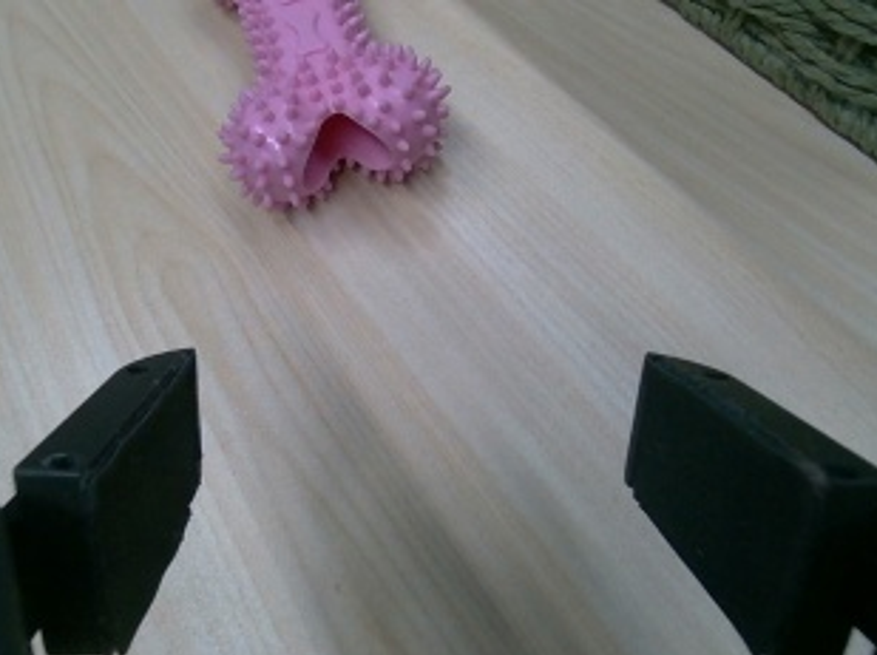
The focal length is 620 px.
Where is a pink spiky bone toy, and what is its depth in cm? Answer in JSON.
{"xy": [339, 106], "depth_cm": 14.9}
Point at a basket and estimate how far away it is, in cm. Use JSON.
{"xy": [858, 55], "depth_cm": 14.1}
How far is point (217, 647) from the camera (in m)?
0.131
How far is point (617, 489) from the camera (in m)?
0.131
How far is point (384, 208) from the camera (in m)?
0.168
